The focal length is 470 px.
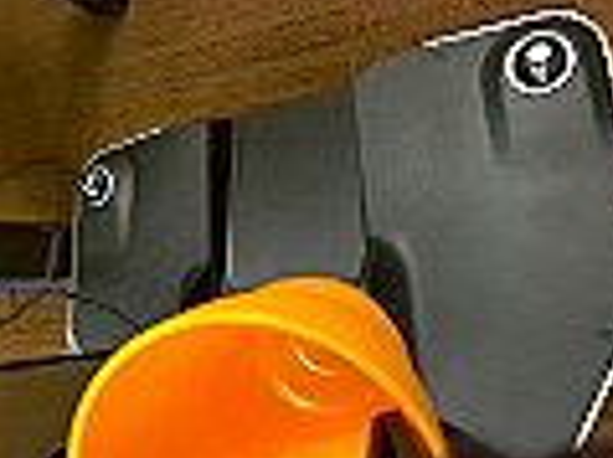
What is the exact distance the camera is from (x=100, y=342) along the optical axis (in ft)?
1.944

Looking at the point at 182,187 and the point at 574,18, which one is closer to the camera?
the point at 574,18

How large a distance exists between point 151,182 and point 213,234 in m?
0.120

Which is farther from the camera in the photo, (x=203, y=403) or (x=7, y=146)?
(x=7, y=146)

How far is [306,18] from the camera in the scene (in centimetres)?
69.6

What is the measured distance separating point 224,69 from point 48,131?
445 mm

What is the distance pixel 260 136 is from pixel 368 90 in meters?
0.168

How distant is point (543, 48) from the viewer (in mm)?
389

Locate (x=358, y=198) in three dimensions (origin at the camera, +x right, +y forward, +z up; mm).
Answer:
(56, 501, 34)

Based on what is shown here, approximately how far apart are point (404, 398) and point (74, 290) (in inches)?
24.99

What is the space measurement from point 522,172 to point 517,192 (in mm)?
19

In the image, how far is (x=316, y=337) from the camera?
0.331ft

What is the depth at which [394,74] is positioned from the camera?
470 millimetres

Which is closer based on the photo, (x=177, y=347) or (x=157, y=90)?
(x=177, y=347)

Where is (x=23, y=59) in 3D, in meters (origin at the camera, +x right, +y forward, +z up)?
(-0.611, 1.048, 0.369)

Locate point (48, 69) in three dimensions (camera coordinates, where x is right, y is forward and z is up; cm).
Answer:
(-52.9, 99.6, 33.1)

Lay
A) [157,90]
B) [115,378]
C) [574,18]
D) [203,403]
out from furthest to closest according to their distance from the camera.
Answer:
[157,90]
[574,18]
[203,403]
[115,378]

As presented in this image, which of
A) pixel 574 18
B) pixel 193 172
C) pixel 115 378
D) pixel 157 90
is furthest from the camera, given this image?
pixel 157 90

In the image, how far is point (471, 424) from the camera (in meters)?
0.379

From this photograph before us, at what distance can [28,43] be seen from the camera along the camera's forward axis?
1030 millimetres

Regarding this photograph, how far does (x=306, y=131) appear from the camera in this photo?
22.10 inches

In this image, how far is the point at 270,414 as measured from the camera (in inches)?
6.24

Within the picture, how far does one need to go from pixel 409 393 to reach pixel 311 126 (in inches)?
19.24
